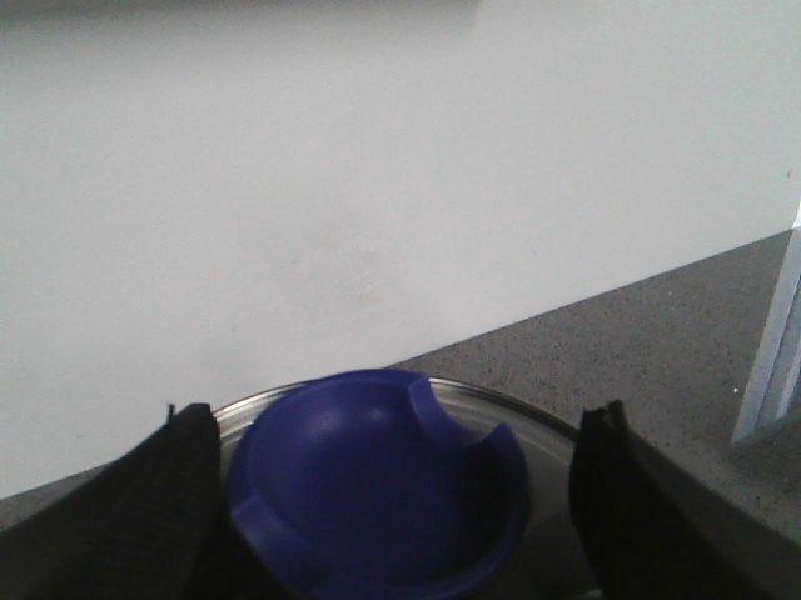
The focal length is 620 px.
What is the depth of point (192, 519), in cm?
9.2
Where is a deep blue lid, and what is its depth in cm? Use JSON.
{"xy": [366, 496], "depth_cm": 12.7}
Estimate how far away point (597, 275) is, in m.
0.54
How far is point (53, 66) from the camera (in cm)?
29.4
